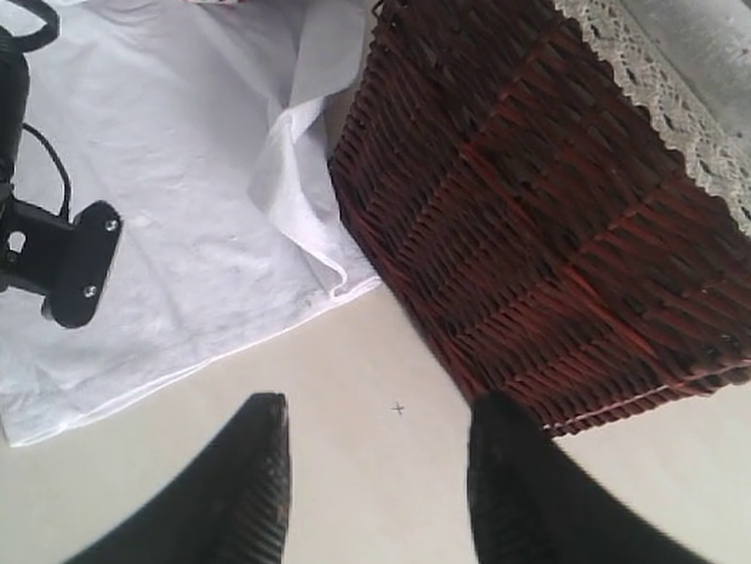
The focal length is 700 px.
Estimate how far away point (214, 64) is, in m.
0.618
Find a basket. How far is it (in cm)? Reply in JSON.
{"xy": [557, 257], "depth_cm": 38.7}
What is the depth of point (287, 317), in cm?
54.0
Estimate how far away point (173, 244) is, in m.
0.534
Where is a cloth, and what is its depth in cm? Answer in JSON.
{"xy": [176, 107], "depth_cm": 59.0}
